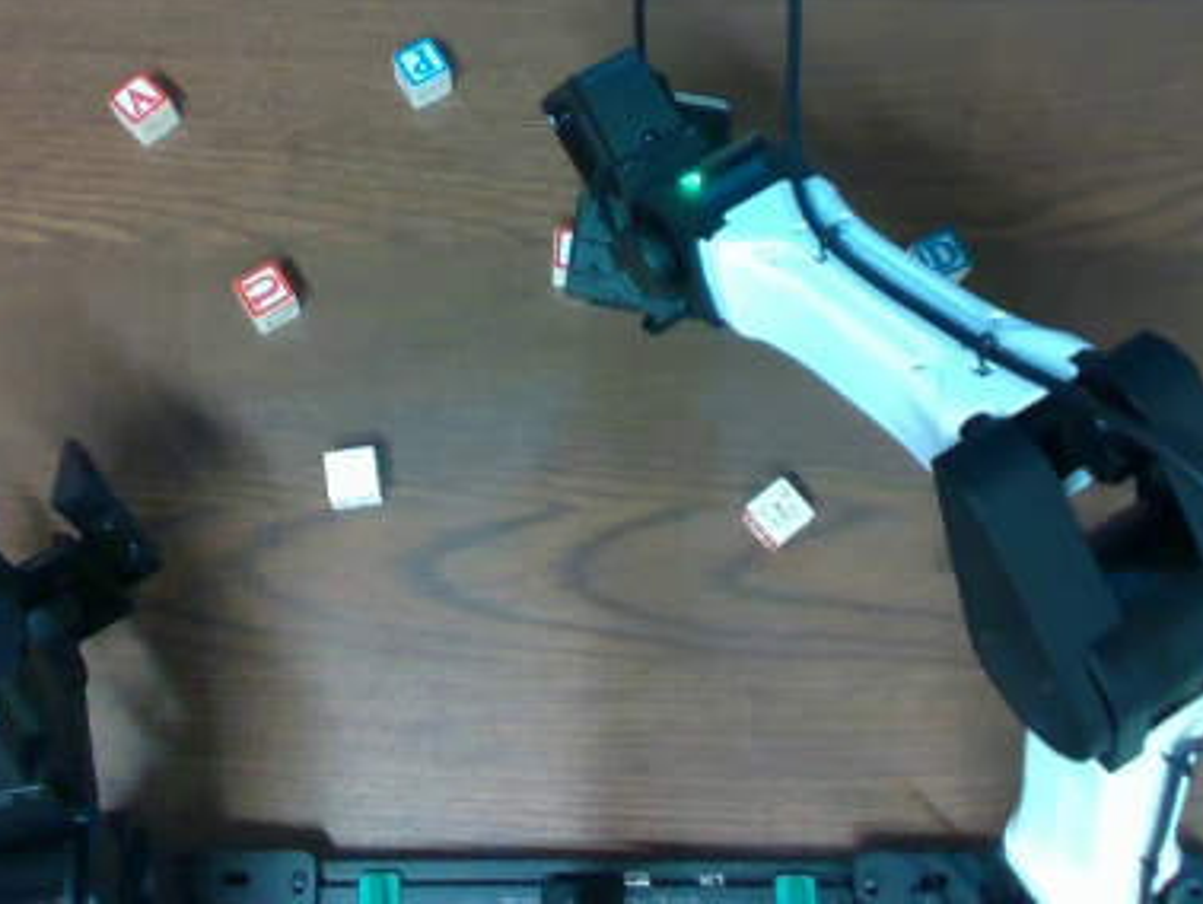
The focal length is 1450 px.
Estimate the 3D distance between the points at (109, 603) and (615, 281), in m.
0.321
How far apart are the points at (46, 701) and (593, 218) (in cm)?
38.4
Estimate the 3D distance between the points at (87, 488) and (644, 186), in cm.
31.3
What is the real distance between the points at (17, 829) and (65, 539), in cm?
13.9
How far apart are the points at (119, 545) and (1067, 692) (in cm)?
47.2
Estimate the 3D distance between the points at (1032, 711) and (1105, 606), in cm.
6.1
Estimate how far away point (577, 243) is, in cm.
82.3
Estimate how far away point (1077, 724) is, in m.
0.486
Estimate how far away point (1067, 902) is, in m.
0.647
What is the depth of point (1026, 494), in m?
0.466
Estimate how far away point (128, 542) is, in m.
0.745
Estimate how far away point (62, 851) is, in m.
0.610
